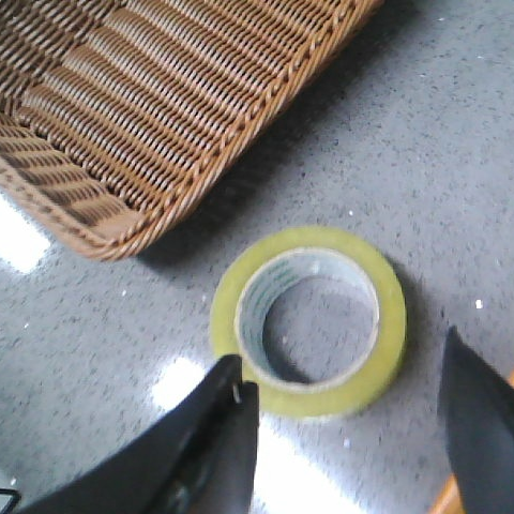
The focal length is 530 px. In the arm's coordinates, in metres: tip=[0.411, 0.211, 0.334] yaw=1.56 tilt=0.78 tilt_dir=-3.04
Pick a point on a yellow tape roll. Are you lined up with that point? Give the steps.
Yellow tape roll: pixel (291, 256)
Going straight down, the gripper lands at: (387, 445)
Offset right in the picture ~ -0.049 m
Offset up in the picture ~ 0.100 m
Picture right, in the arm's axes = (cos(yaw), sin(yaw)) = (cos(1.56), sin(1.56)) = (0.011, 1.000)
Picture up, in the arm's axes = (-sin(yaw), cos(yaw)) = (-1.000, 0.011)
Move = offset right * picture right + offset up * picture up = -0.049 * (0.011, 1.000) + 0.100 * (-1.000, 0.011) = (-0.101, -0.048) m
New position = tip + move = (0.411, 0.211) + (-0.101, -0.048) = (0.310, 0.163) m
Distance to move = sqrt((-0.101)**2 + (-0.048)**2) = 0.112 m
Lined up (within 0.02 m)? 0.112 >= 0.02, so no
